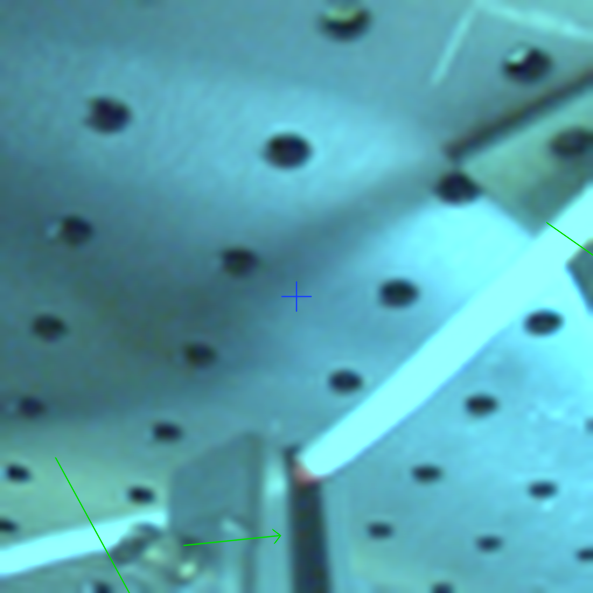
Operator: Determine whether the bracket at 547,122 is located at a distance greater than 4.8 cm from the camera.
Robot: Yes.
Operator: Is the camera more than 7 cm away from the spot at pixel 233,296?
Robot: Yes.
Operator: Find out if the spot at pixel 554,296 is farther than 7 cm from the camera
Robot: Yes.
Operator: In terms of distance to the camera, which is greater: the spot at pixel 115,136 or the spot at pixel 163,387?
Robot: The spot at pixel 163,387.
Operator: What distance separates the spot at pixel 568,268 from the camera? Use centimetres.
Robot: 13.3 cm.
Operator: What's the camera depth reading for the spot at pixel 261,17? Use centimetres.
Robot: 11.2 cm.
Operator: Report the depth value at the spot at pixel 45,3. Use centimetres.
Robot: 11.1 cm.
